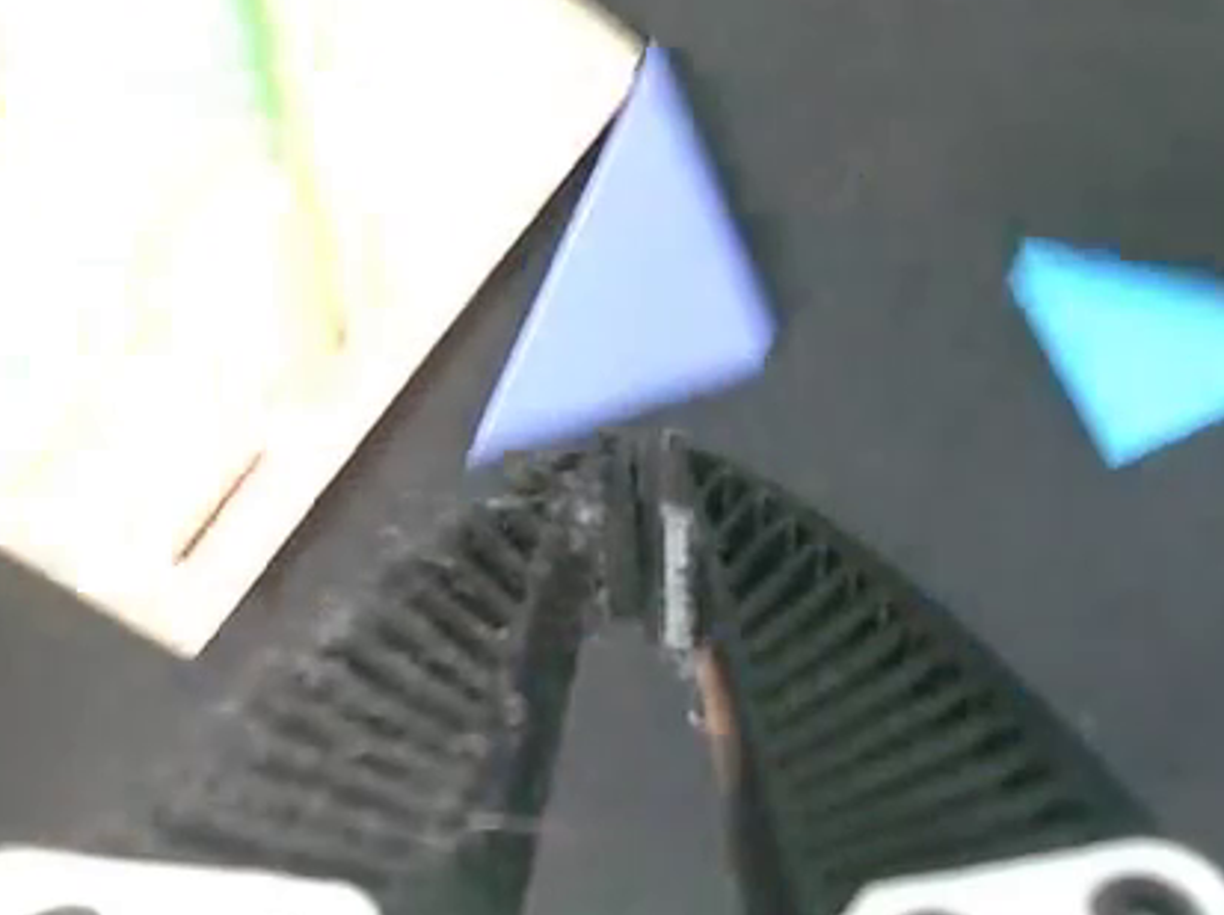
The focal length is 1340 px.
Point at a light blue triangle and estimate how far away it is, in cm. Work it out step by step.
Location: (1163, 344)
Edge pixels: (1142, 458), (1182, 269)
Apparent size = sqrt((1182 - 1142)^2 + (458 - 269)^2) = 193 px
Physical size ≈ 3.1 cm
Distance = focal length * physical size / apparent size = 1340 * 3.1 / 193 = 21.5 cm
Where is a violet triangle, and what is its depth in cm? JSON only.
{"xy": [641, 291], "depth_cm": 20.2}
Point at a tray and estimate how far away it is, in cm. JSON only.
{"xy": [354, 374], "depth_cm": 20.6}
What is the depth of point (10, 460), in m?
0.210
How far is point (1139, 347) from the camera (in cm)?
20.4
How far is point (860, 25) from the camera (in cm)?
19.0
